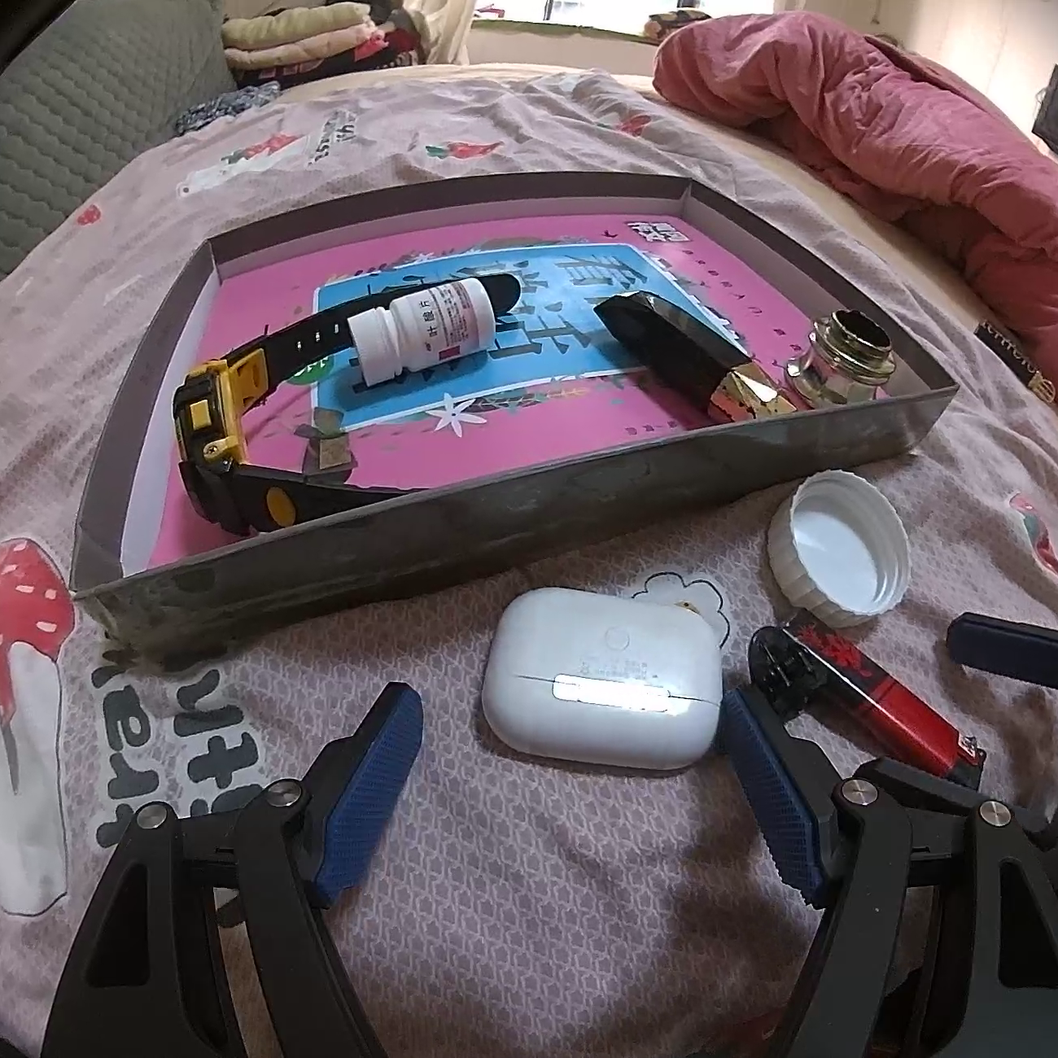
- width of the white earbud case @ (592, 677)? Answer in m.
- Probably around 0.055 m.
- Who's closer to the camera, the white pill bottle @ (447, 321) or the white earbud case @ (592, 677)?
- The white earbud case is closer to the camera.
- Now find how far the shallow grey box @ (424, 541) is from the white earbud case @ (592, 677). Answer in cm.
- approx 4.8 cm
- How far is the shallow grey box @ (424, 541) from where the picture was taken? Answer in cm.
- About 10.9 cm.
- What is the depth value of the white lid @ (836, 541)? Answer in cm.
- 15.2 cm, roughly.
